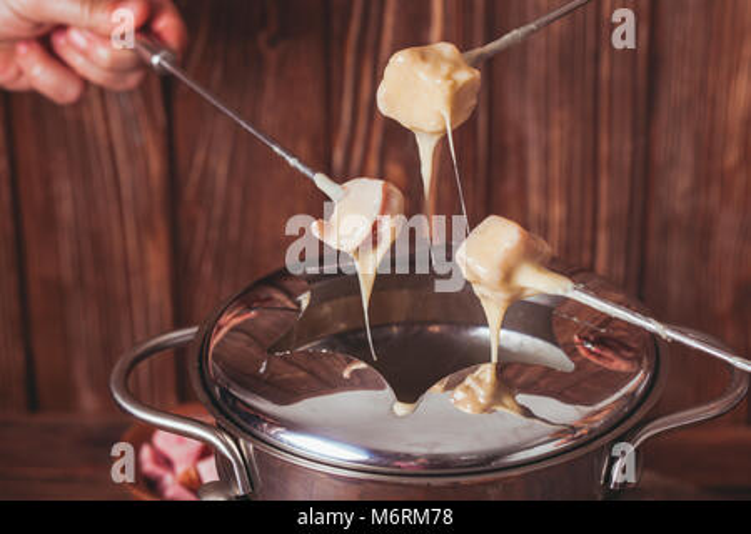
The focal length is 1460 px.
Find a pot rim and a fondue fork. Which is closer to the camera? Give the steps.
Pot rim: pixel (411, 474), depth ≈ 53.1 cm
Fondue fork: pixel (171, 67), depth ≈ 64.2 cm
Compare the depths: 53.1 < 64.2
Closer to the camera: pot rim
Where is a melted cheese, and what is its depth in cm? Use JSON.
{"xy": [429, 99], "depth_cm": 58.6}
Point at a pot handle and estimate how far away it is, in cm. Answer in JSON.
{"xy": [174, 419], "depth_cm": 56.4}
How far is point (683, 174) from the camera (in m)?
0.805
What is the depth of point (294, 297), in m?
0.625
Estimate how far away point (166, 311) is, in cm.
84.7
